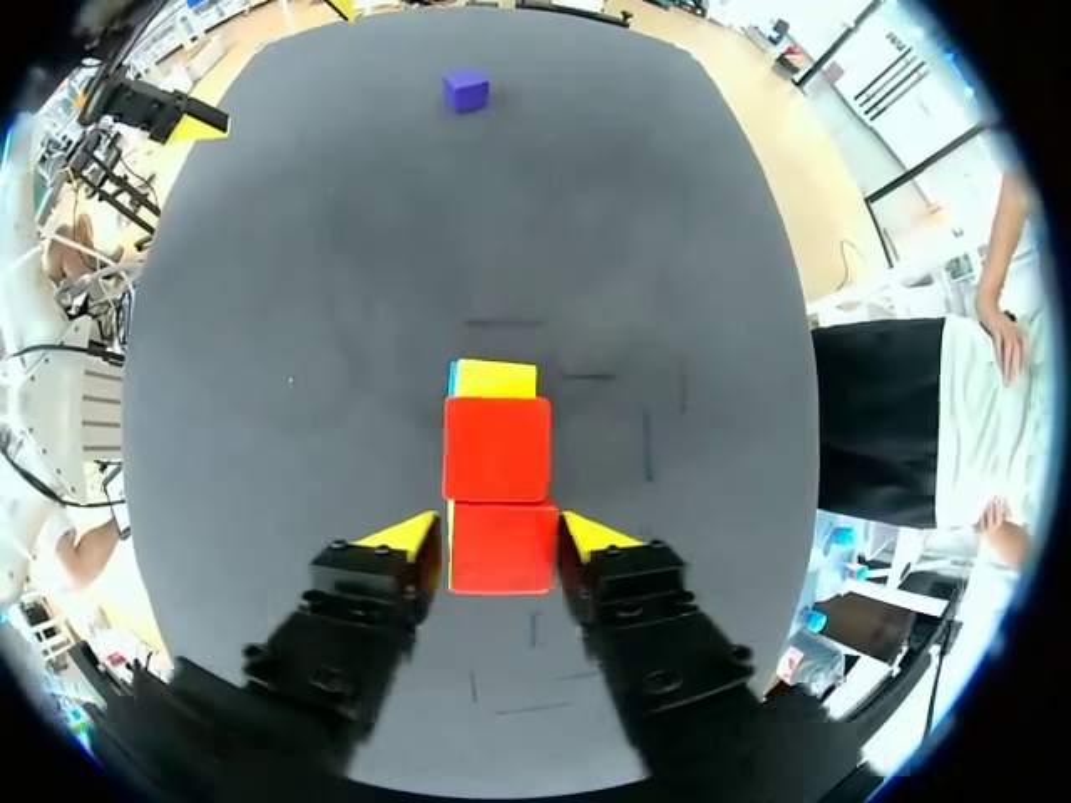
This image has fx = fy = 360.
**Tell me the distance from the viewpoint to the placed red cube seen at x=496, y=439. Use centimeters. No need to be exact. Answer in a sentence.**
The depth of the placed red cube seen at x=496, y=439 is 10cm.

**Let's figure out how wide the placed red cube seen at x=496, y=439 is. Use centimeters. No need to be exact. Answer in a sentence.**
In reality, the placed red cube seen at x=496, y=439 is 3cm wide.

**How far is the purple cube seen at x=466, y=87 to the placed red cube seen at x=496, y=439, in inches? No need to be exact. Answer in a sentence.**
The placed red cube seen at x=496, y=439 lies at a distance from the purple cube seen at x=466, y=87 of about 11in.

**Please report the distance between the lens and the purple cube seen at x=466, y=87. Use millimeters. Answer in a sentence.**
The camera is separated from the purple cube seen at x=466, y=87 by 212mm.

